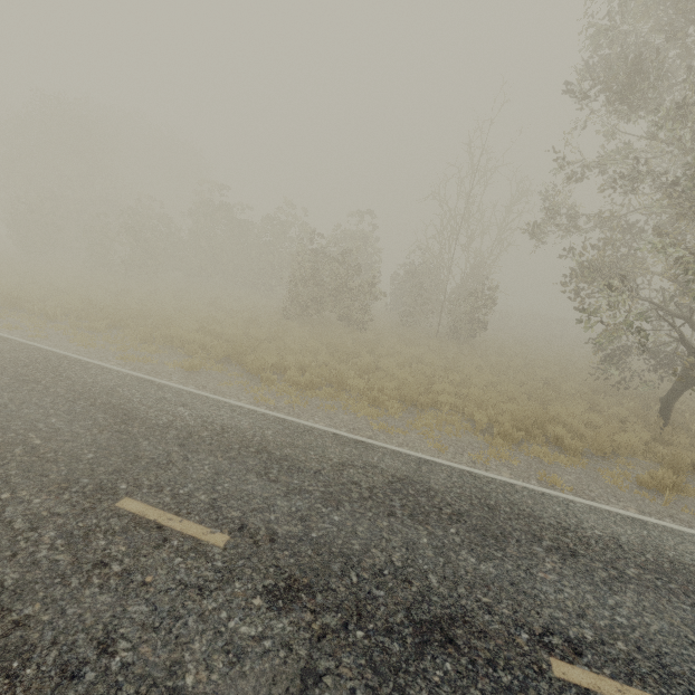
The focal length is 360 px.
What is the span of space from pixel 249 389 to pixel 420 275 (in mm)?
15296

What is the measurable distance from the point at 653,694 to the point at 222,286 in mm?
26355

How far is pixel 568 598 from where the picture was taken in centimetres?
421

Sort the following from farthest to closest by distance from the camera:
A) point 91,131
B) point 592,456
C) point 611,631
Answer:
point 91,131, point 592,456, point 611,631

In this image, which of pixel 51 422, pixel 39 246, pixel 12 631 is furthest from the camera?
pixel 39 246

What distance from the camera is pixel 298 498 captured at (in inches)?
201

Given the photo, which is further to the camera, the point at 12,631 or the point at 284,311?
the point at 284,311

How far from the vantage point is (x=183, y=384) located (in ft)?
29.0

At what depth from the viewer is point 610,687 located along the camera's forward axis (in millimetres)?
3303

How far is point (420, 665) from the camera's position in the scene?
3209 millimetres

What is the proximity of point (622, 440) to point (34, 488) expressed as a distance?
1195 cm

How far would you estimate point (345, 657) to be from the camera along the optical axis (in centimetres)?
316

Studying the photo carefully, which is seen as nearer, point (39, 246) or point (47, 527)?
point (47, 527)

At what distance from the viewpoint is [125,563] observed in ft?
12.0

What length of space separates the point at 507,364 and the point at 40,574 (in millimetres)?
16737

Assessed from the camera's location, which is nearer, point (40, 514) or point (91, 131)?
point (40, 514)

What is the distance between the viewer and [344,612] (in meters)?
3.56

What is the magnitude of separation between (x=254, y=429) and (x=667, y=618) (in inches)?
249

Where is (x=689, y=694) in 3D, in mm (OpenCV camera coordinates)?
(3179, 3221, 3372)

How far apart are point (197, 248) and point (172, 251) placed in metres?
2.34

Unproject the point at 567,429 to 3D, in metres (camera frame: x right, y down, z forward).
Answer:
(6.34, 2.37, 10.40)

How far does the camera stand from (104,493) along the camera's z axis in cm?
453

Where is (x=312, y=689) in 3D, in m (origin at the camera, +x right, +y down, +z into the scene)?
(-0.28, 2.75, 2.89)
